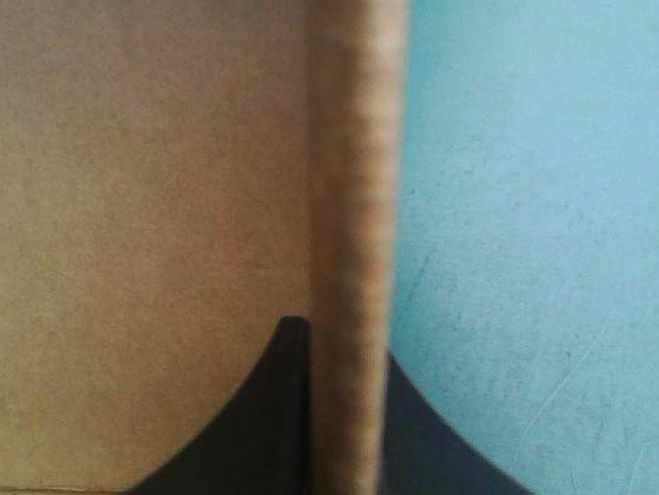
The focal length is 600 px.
Question: Give the depth of point (512, 74) relative to the camera.
Answer: about 34.4 cm

Question: Estimate the camera's range to point (470, 159).
Answer: about 33.5 cm

Question: Need depth of point (649, 117) from the camera.
Answer: about 32.5 cm

Question: Estimate the camera's range to point (415, 186).
Answer: about 33.5 cm

Question: From the camera, how far is point (465, 123)?
Answer: about 34.0 cm

Question: distance from point (423, 47) to point (654, 96)?
Answer: about 12.8 cm

Question: From the camera, how far is point (654, 96)?
Answer: about 32.7 cm

Question: Distance from point (512, 74) to point (649, 117)?
Answer: about 7.5 cm

